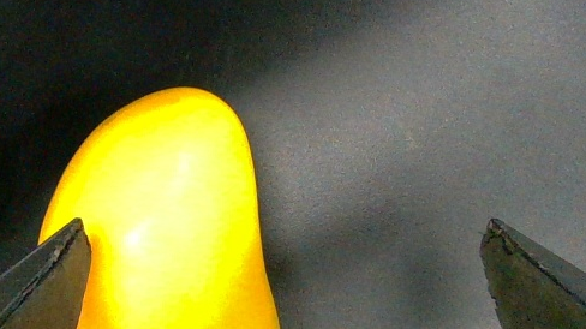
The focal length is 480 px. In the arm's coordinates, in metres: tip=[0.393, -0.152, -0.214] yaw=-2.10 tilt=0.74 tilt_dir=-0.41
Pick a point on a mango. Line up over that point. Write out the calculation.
Mango: at (169, 252)
Spot straight below the gripper: (278, 230)
Gap right in the image ≈ -0.023 m
Gap up in the image ≈ -0.004 m
Image right, in the arm's axes = (cos(yaw), sin(yaw)) = (cos(-2.10), sin(-2.10)) = (-0.505, -0.863)
Image up, in the arm's axes = (-sin(yaw), cos(yaw)) = (0.863, -0.505)
Move = gap right × image right + gap up × image up = -0.023 × (-0.505, -0.863) + (-0.004) × (0.863, -0.505) = (0.008, 0.022) m
Target = tip + move = (0.393, -0.152) + (0.008, 0.022) = (0.401, -0.130) m
Length of the move = √(0.008² + 0.022²) = 0.023 m
Lined up already (within 0.02 m)? 0.023 ≥ 0.02, so no
